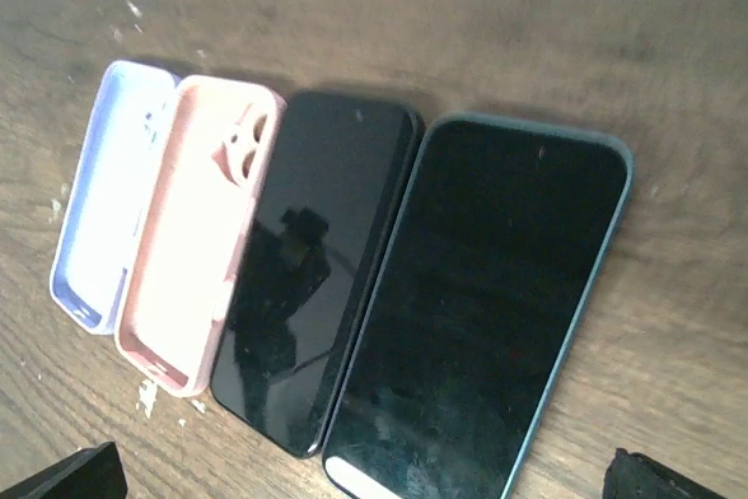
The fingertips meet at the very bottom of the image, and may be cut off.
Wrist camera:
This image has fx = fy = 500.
range to the teal-cased phone near 481,317 from gripper tips = 8.3 centimetres.
range to the lavender case near 99,215 from gripper tips = 27.7 centimetres.
range to the black phone near 309,266 from gripper tips = 12.3 centimetres.
range to the pink case near 195,241 from gripper tips = 19.2 centimetres.
